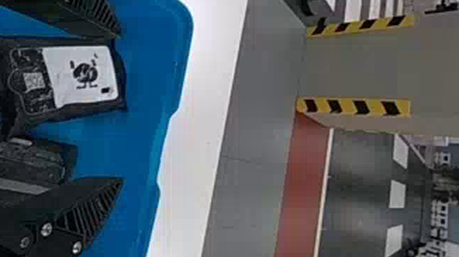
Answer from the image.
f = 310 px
Query: Let me know whether the white label at x=80, y=68 exceeds 0.13 metres in width. Yes or no?
Result: No.
Query: How much distance separates the camera from the white label at x=80, y=68 in metres? Roughly is fine.
Result: Roughly 0.28 metres from the viewpoint.
